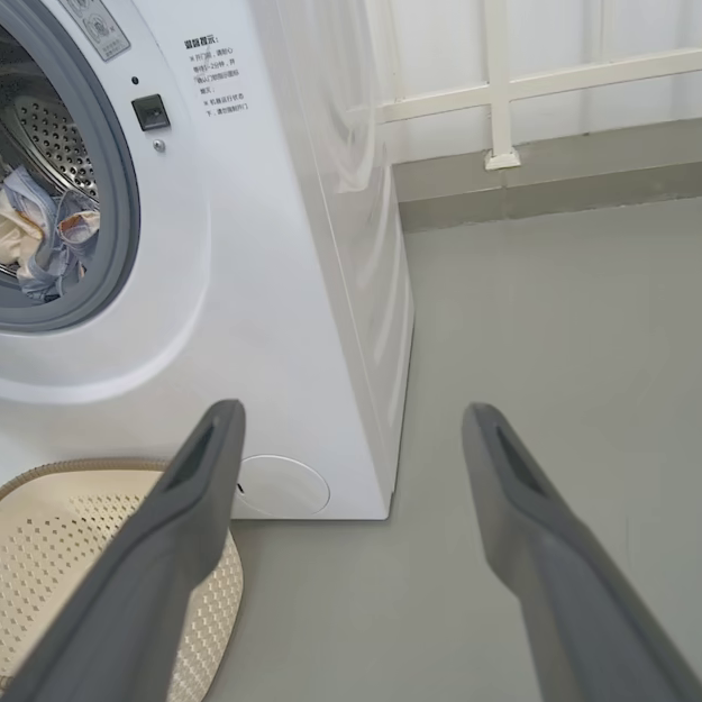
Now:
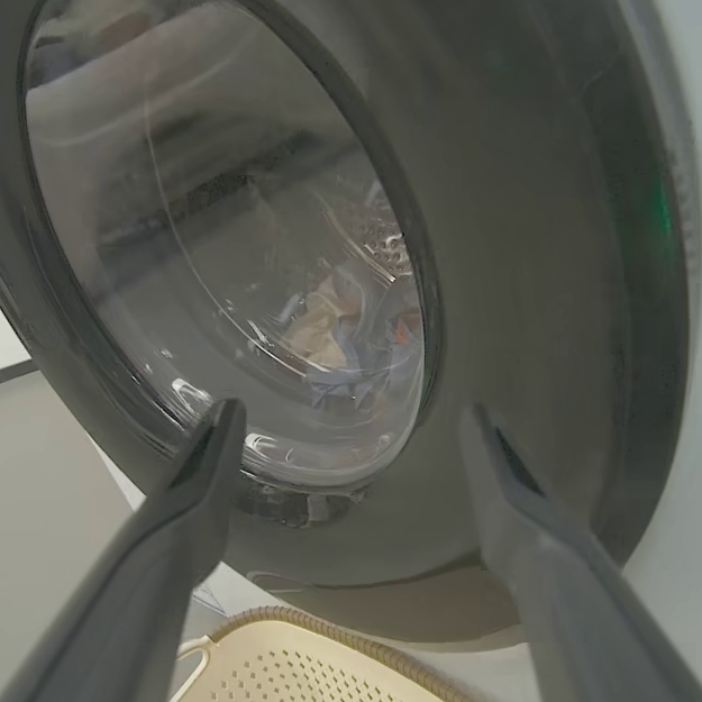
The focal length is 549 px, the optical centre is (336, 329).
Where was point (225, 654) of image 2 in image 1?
[7, 513]
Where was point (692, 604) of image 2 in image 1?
[258, 315]
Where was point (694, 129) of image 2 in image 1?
[162, 48]
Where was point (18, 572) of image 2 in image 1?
out of view
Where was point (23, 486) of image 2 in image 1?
out of view
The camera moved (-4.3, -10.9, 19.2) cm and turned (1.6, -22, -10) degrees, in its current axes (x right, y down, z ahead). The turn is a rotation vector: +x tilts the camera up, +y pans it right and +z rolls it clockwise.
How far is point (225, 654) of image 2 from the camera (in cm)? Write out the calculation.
Same point in image 1: (7, 513)
Lens distortion: small
Without the rotation = (7, 513) rotated by (-1.6, 22, 10) degrees = (224, 468)
Disparity in y = 468 - 654 = -186 px
Pixels from centre = 468 - 329 = 139 px
Depth = (focal length * move down - pixels from centre * move ahead) / disparity = (549 * (-10.9) - 139 * 19.2) / (-186) = (-5984.1 - 2668.8) / (-186) = -8652.9 / (-186) = 46.5 cm
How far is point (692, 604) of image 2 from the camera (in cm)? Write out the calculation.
Same point in image 1: (258, 315)
Lens distortion: small
Without the rotation = (258, 315) rotated by (-1.6, 22, 10) degrees = (473, 336)
Disparity in y = 336 - 604 = -268 px
Pixels from centre = 336 - 329 = 7 px
Depth = (focal length * move down - pixels from centre * move ahead) / disparity = (549 * (-10.9) - 7 * 19.2) / (-268) = (-5984.1 - 134.4) / (-268) = -6118.5 / (-268) = 22.8 cm
